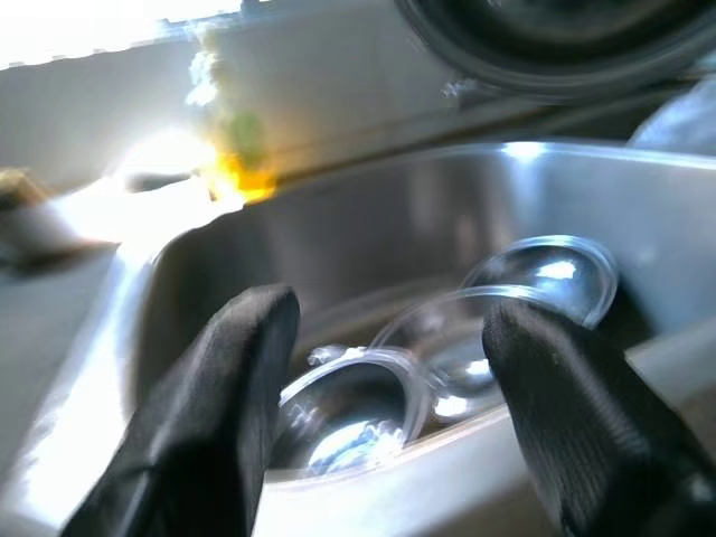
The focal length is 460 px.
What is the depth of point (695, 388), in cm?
14.4
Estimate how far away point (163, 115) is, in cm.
54.8
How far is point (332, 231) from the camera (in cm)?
58.5
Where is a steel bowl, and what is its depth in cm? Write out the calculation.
Position in the image: (573, 269)
Endpoints: (496, 254), (616, 292)
Size in pixels = sqrt((616 - 496)**2 + (292 - 254)**2) = 126 px
Actual size ~ 13.3 cm
Distance = focal length * actual size / size in pixels = 460 * 13.3 / 126 = 48.6 cm
